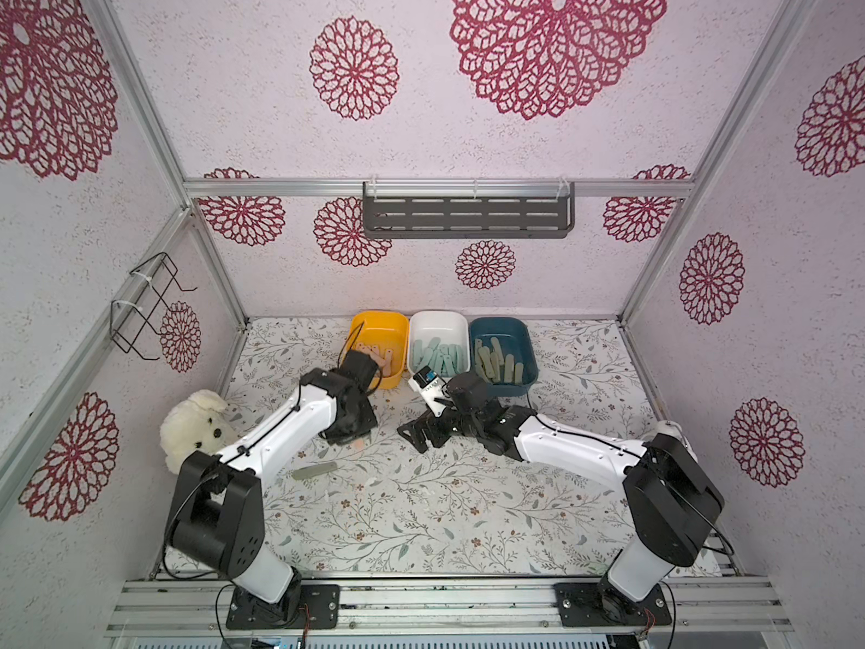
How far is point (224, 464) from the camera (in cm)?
46.1
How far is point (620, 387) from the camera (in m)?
1.080
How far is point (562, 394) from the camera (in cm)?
106.4
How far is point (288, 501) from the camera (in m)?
0.887
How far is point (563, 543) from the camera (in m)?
0.830
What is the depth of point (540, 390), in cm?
107.6
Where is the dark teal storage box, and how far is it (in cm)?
(514, 334), 116.3 cm
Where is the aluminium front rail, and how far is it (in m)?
(214, 603), 0.709 m
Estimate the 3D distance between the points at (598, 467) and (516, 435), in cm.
12.8
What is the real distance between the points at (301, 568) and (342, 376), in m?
0.410
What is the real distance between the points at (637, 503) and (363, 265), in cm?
89.2
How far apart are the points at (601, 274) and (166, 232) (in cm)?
111.9
